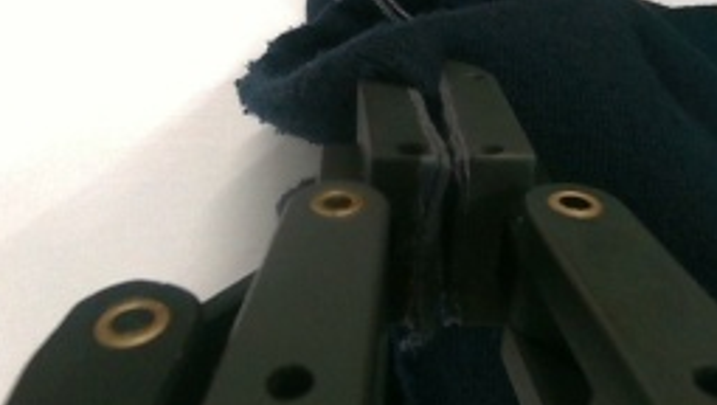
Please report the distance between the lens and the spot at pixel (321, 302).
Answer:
~65 millimetres
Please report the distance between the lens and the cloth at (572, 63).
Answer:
~132 millimetres
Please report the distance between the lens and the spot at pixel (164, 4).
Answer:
~313 millimetres
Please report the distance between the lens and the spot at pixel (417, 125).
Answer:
~100 millimetres
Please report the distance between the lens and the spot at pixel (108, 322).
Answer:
~66 millimetres
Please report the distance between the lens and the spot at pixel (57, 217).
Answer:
~234 millimetres
